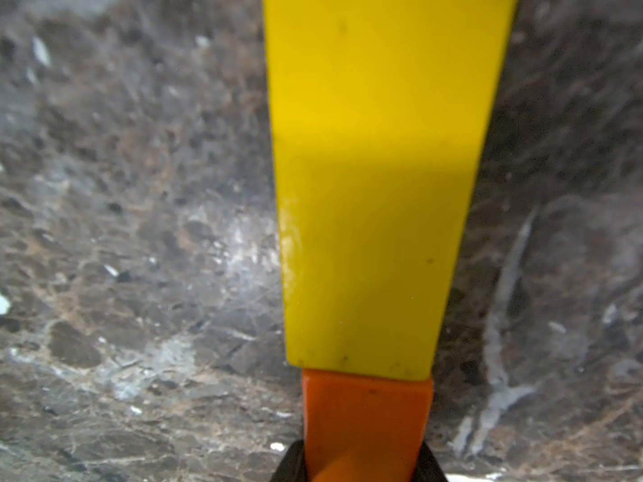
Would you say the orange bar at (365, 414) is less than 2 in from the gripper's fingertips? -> yes
